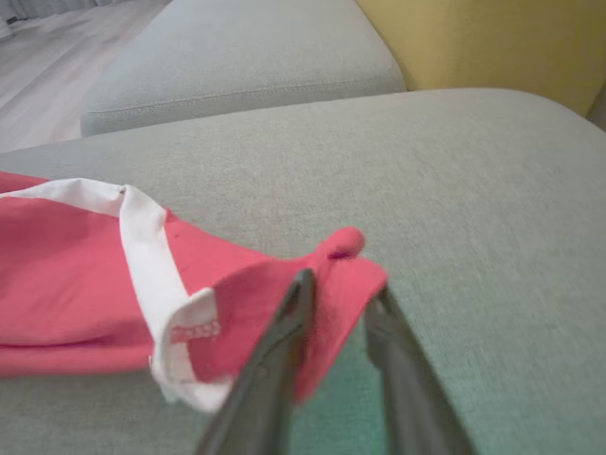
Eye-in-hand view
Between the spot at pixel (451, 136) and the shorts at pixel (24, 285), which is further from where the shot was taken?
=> The spot at pixel (451, 136).
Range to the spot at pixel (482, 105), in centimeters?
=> 34 cm.
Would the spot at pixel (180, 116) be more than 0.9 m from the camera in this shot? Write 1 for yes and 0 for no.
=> 0
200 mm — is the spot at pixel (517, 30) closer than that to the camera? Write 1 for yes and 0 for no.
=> 0
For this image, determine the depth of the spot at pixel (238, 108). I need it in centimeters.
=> 52 cm.
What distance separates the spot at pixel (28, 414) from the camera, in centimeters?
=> 16 cm.
